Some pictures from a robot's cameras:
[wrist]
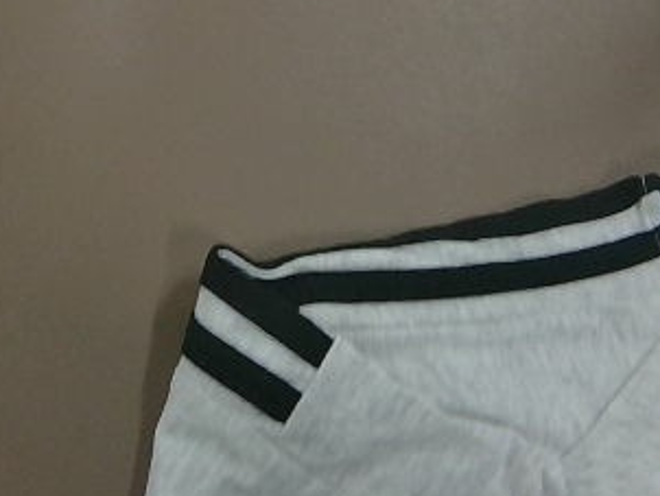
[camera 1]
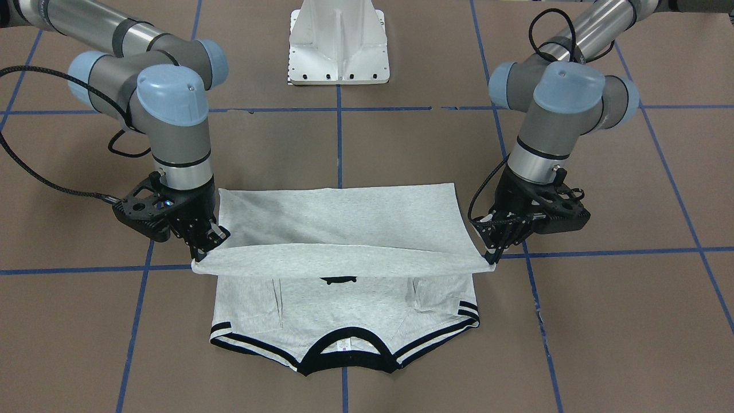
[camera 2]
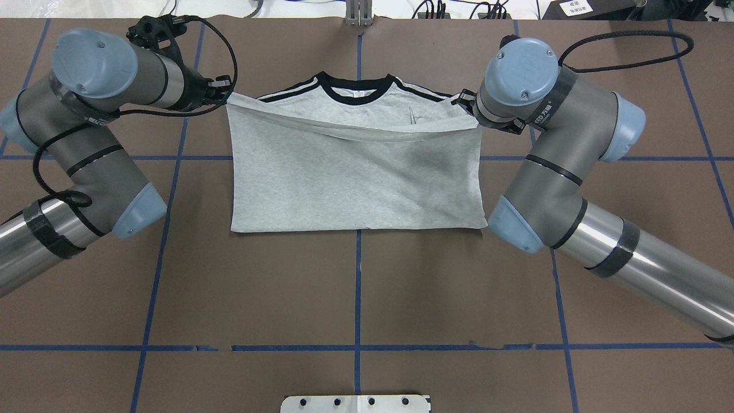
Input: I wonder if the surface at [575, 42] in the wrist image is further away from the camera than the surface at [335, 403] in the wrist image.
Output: Yes.
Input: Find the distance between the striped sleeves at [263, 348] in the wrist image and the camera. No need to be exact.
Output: Approximately 34 centimeters.
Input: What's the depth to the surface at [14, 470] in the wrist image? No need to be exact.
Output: Roughly 30 centimeters from the viewpoint.
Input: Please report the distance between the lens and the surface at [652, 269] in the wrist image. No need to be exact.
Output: The surface at [652, 269] in the wrist image sits about 40 centimeters away.
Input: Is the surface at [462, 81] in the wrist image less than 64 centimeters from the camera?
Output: Yes.
